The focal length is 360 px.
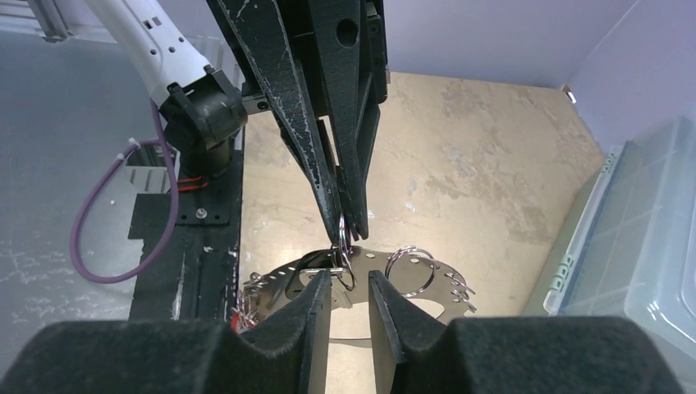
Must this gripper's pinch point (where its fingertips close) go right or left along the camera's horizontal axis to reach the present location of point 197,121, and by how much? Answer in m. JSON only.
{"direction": "left", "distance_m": 0.166}

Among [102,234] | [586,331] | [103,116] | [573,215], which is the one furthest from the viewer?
[573,215]

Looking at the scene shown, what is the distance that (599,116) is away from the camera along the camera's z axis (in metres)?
0.773

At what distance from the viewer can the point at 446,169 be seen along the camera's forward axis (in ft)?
2.005

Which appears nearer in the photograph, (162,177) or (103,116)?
(162,177)

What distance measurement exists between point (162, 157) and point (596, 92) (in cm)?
87.5

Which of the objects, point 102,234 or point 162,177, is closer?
point 102,234

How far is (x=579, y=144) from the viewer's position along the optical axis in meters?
0.733

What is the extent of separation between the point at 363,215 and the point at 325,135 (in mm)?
36

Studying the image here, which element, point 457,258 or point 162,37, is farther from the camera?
point 457,258

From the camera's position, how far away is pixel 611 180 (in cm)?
50.6

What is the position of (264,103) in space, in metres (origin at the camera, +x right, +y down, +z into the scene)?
(-0.049, -0.054, 0.195)

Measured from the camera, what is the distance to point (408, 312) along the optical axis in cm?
9.0

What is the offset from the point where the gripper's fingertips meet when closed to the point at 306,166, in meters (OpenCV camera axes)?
(-0.017, -0.040, -0.006)

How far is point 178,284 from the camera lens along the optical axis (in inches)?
16.23

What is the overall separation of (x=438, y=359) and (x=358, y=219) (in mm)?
110

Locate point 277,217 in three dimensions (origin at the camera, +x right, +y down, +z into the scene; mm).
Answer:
(-106, 22, 492)

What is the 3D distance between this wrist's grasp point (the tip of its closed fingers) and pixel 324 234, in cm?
34.6

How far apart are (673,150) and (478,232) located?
10.16 inches

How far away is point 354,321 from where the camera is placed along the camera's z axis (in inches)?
17.12

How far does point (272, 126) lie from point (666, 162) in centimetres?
53.5

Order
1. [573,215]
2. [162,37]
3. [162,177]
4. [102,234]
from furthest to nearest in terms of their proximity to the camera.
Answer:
[573,215] > [162,177] > [102,234] > [162,37]

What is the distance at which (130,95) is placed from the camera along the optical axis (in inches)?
21.38

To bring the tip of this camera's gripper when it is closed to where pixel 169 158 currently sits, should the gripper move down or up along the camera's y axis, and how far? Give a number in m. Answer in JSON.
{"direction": "up", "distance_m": 0.074}

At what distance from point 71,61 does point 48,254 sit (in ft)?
1.108

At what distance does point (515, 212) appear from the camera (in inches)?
23.27

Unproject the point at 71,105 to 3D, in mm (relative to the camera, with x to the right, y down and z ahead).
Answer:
(-411, -140, 512)
